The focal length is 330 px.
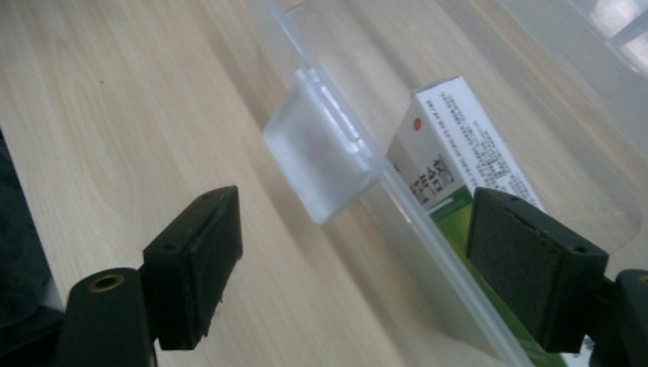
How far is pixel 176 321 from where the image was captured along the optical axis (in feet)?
0.23

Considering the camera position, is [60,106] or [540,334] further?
[60,106]

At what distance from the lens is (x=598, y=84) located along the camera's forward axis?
0.901 feet

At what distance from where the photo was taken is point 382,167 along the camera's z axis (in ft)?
0.50

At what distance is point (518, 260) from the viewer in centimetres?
8.0

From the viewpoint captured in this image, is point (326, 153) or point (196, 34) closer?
point (326, 153)

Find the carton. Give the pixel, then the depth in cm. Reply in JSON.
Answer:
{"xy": [459, 146], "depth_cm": 15.6}

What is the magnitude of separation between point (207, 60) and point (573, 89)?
1.009 ft

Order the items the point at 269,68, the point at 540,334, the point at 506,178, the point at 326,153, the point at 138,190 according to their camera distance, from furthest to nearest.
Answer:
the point at 269,68 → the point at 138,190 → the point at 326,153 → the point at 506,178 → the point at 540,334

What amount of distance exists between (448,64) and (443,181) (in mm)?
156

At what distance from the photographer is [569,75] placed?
27.7 cm

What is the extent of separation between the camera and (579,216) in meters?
0.25

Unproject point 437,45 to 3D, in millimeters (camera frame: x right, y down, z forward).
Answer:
(99, -119, 285)

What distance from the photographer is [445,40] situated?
0.29 meters

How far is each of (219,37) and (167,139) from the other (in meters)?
0.10

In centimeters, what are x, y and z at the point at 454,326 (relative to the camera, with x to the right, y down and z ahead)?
(8.7, 9.5, 21.8)

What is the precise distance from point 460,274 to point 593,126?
0.22 m

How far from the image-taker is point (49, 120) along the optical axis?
10.41 inches
